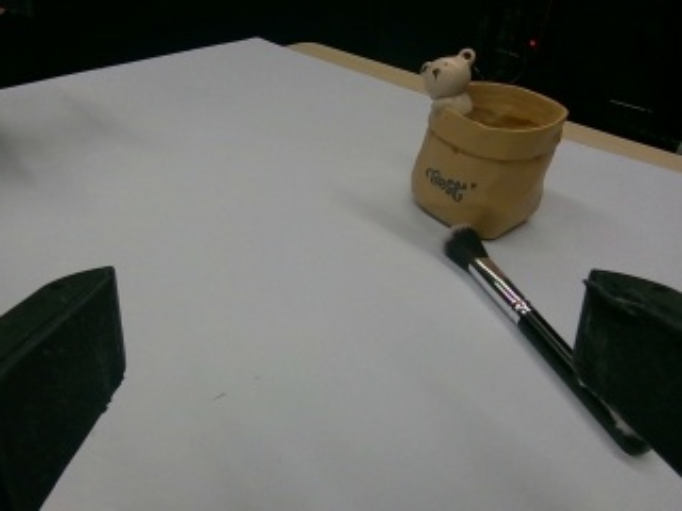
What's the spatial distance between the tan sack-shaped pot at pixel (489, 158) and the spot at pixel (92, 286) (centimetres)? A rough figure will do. 24
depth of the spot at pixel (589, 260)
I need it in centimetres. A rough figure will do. 29
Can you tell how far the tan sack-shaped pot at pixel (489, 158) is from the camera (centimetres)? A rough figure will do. 27
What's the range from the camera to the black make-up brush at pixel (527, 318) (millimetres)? 241
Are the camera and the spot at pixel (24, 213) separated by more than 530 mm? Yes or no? no
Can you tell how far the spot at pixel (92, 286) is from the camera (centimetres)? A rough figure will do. 8
